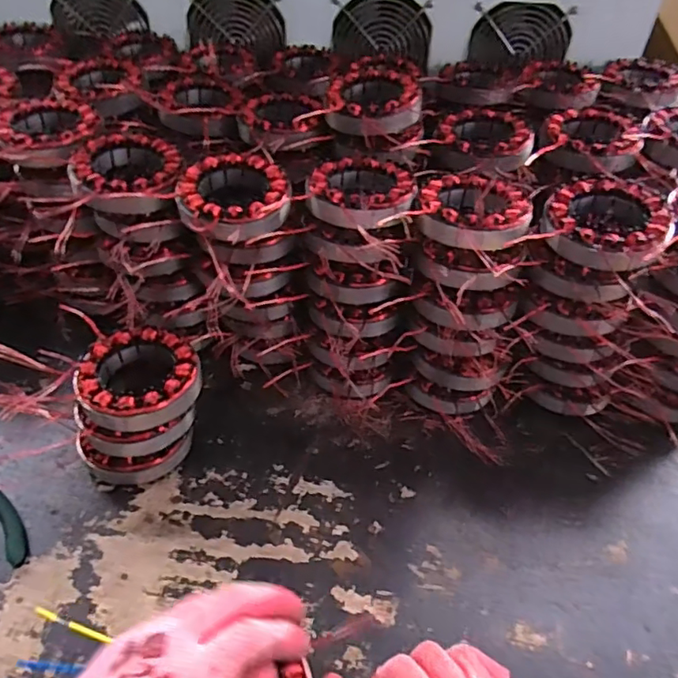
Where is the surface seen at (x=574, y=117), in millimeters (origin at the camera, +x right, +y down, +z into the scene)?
(228, -214, 541)

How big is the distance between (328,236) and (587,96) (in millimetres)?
359

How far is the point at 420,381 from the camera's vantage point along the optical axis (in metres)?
0.504

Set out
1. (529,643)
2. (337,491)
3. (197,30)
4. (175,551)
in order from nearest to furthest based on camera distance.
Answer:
(529,643)
(175,551)
(337,491)
(197,30)

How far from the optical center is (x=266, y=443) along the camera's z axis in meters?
0.487

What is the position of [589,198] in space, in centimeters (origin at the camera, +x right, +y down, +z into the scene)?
(19.5, -10.9, 43.6)

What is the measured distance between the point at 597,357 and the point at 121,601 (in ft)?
1.322

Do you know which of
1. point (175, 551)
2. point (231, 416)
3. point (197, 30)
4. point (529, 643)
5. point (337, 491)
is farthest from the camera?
point (197, 30)

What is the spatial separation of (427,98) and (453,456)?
0.419 metres

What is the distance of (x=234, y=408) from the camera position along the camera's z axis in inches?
20.21

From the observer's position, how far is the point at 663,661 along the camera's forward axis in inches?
14.53

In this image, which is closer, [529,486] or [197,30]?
[529,486]

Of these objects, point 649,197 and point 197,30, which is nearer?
point 649,197

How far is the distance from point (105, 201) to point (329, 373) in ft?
0.759

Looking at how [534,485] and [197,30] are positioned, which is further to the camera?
[197,30]

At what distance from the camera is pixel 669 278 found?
44.9 cm

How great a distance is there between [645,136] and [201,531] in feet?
1.655

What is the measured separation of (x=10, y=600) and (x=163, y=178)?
1.050 feet

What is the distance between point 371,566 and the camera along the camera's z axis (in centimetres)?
41.0

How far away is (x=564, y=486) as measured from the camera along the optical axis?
464mm

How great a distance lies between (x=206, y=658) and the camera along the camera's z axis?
10.50 inches

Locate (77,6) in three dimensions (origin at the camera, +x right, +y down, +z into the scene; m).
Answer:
(-0.300, -0.381, 0.643)

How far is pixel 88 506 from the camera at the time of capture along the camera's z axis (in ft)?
1.431
